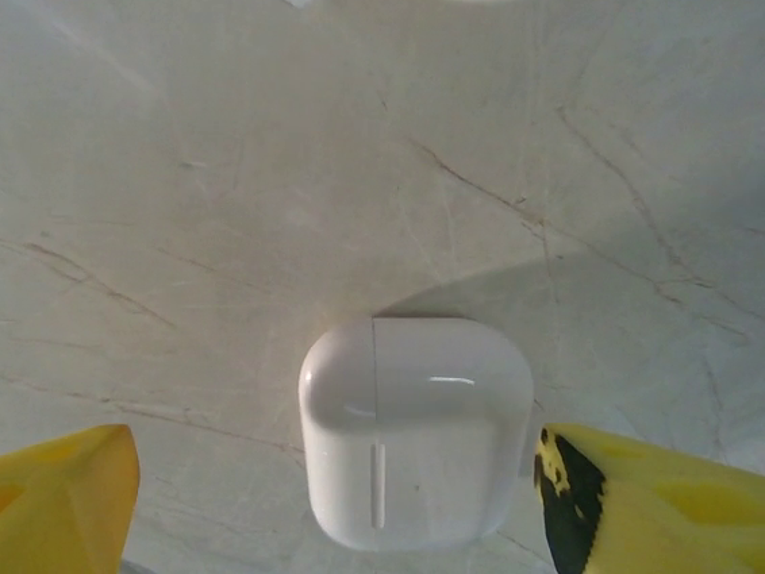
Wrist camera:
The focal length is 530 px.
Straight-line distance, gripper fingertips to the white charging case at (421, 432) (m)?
0.019
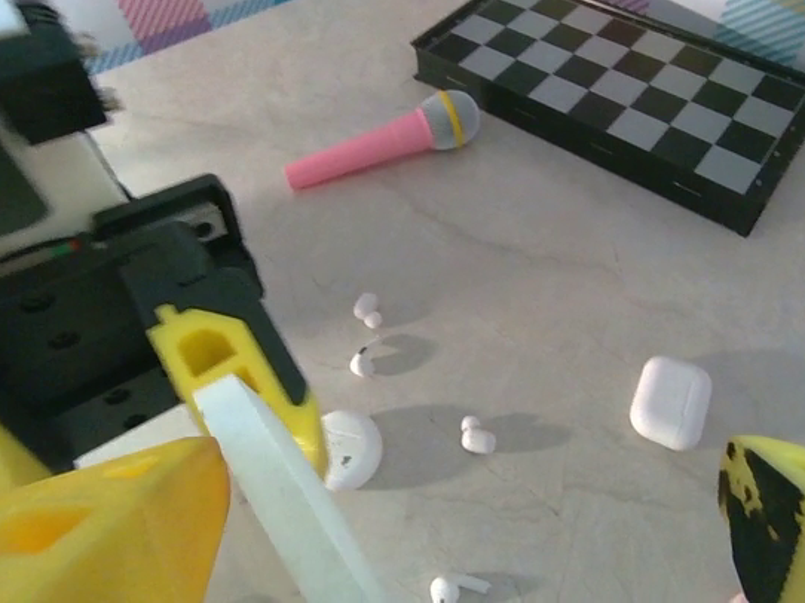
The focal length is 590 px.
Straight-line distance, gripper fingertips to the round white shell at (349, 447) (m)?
0.284
